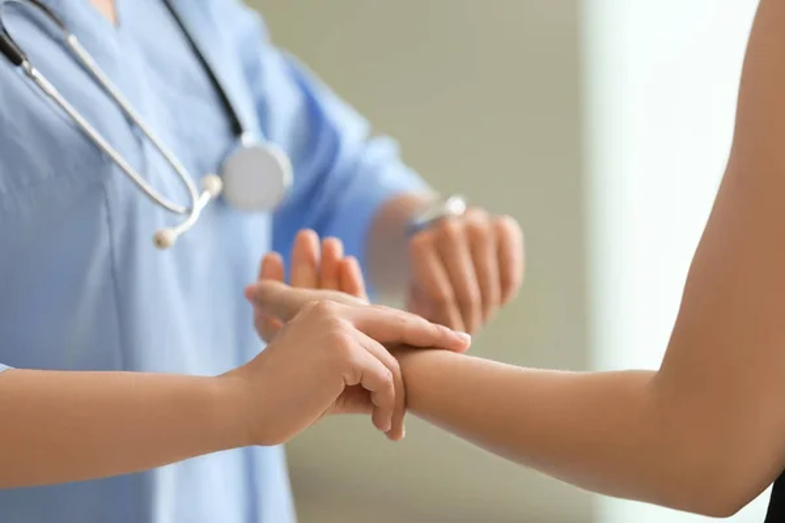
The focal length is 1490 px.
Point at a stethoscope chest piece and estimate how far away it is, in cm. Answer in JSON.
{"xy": [257, 177], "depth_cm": 89.1}
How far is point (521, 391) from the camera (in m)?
0.735
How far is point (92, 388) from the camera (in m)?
0.723
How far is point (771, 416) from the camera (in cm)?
64.1
